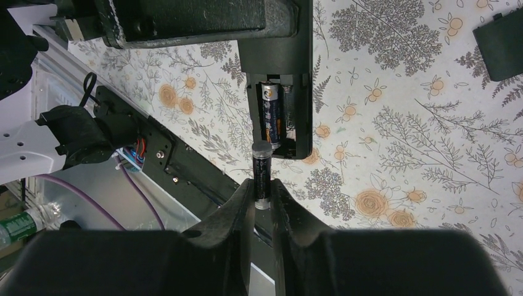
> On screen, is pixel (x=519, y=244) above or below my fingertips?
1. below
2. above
1. below
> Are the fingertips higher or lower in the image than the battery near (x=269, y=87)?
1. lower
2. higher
1. lower
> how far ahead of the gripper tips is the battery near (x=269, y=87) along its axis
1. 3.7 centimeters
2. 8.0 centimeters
1. 3.7 centimeters
